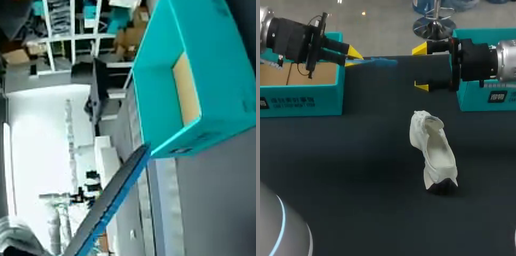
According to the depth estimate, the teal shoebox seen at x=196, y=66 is 0.41 metres from the camera.
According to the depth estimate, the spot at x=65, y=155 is 4.51 metres from the camera.
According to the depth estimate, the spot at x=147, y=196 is 1.27 metres from the camera.
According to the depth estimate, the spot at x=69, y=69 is 4.83 metres from the camera.
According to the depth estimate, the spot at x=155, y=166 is 1.29 metres from the camera.
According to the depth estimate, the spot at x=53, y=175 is 4.41 metres from the camera.
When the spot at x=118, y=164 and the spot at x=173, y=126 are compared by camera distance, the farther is the spot at x=118, y=164.
